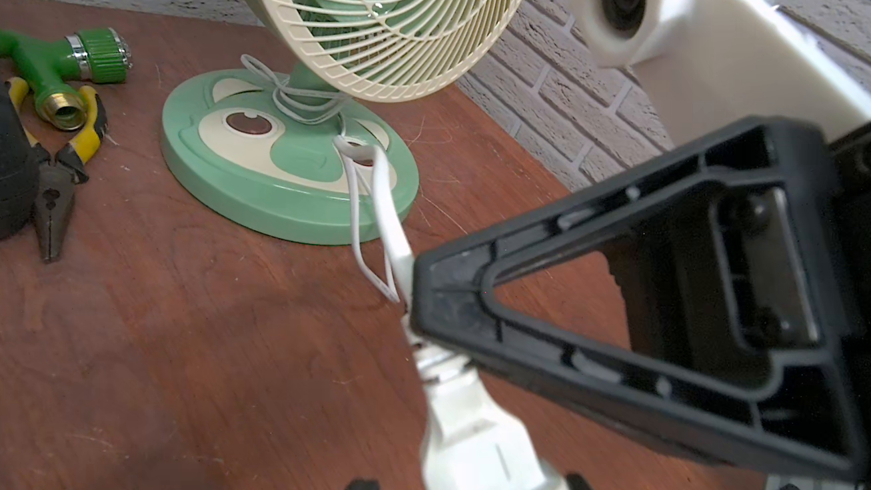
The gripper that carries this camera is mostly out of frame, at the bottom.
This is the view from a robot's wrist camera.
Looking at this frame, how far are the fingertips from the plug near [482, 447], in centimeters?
1.6
